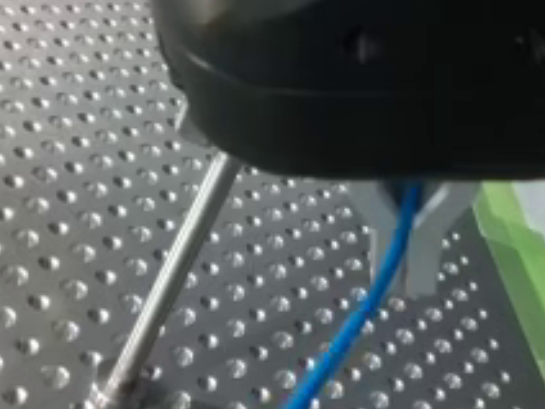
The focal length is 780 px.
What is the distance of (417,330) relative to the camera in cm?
34.5

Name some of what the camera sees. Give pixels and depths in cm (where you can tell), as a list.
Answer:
- thin upright post [170, 279]: 22.9 cm
- blue cable [322, 363]

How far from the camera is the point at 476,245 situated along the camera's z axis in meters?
0.43

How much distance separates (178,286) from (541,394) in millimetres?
197

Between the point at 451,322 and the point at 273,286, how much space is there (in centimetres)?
9.1

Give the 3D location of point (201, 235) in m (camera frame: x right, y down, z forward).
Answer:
(-0.020, 0.009, 0.221)

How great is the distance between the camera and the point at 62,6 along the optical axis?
1.448 feet

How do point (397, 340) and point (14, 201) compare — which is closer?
point (14, 201)

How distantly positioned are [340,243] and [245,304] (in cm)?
7.7

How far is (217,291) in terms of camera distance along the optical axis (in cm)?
31.2

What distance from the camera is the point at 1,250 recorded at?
0.937 feet

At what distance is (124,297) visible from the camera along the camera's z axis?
0.29 metres

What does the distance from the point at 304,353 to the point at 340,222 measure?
9.9cm

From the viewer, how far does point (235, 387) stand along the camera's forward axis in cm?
27.7

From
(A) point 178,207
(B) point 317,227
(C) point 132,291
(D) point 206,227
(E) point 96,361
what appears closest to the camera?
(D) point 206,227

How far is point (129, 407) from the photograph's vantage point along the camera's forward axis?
0.25 m

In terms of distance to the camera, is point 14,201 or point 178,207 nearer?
point 14,201

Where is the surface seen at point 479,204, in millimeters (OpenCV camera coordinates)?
(125, 0, 465)
